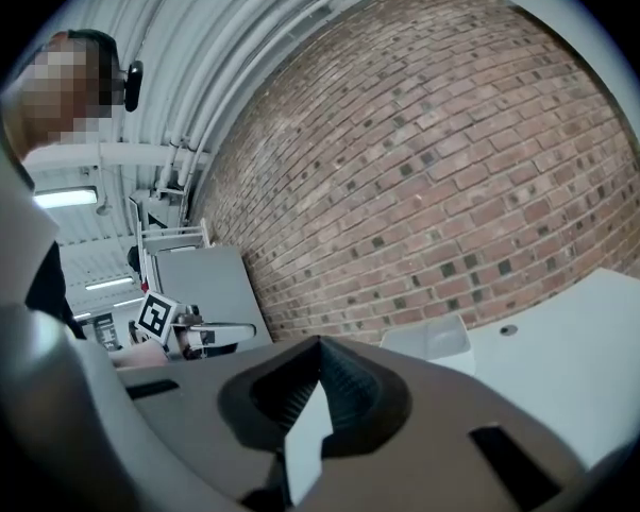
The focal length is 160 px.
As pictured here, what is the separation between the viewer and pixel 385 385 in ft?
0.164

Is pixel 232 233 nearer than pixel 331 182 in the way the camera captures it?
No

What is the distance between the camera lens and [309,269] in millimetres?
751

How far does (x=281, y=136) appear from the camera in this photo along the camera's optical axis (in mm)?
746

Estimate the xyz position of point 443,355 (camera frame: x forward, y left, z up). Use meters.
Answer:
(0.283, -0.291, -0.235)

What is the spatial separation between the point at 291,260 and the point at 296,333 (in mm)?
433

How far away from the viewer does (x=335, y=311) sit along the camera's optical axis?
27.59 inches

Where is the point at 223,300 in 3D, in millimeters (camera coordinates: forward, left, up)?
(802, 537, -245)

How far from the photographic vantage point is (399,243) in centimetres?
51.1

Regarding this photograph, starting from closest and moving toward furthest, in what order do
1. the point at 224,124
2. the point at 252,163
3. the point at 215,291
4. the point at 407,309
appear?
the point at 407,309 → the point at 215,291 → the point at 252,163 → the point at 224,124

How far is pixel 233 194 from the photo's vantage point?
3.573 feet

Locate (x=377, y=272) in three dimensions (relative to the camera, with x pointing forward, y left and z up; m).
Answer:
(0.567, -0.213, -0.061)

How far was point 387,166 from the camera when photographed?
1.608 ft

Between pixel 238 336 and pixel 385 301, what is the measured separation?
0.510 m

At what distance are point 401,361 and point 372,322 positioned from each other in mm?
600

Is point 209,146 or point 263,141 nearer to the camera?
point 263,141

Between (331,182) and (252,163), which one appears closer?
(331,182)

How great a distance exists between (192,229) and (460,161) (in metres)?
1.944

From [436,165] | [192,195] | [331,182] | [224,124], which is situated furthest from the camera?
[192,195]

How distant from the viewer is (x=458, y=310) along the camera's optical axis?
1.360ft

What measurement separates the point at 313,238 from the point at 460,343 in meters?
0.641

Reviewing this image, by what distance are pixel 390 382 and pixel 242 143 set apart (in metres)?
1.396

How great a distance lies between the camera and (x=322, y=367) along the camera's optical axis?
3.80 inches
